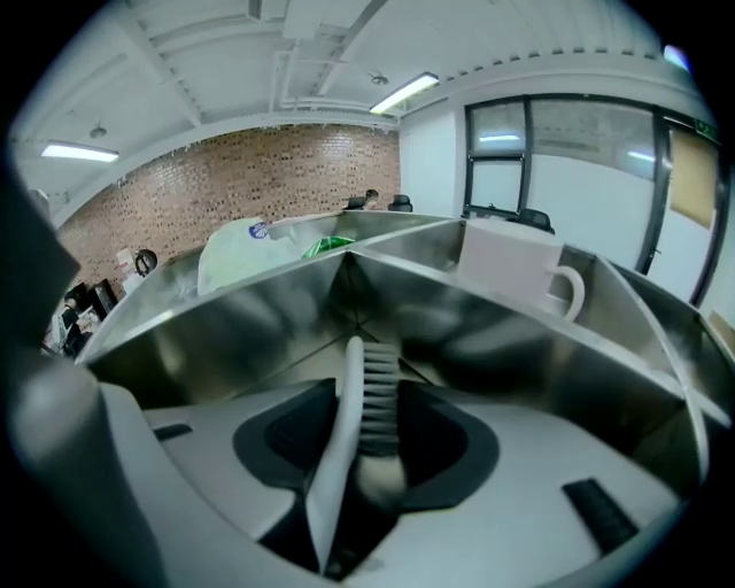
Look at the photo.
How far back from the lens is the surface at (322, 184)? Answer: 2.85 m.
Can you tell me whether the surface at (357, 182) or the surface at (497, 213) is closer to the camera? Answer: The surface at (497, 213).
How much is the distance from the surface at (470, 182) to the surface at (431, 193)? Answer: 0.70 m.
How far apart are the surface at (438, 192) and the surface at (357, 182) in real space, point to point? Answer: 1.54 m.
Camera distance of the surface at (253, 190)? Answer: 2.37 m.
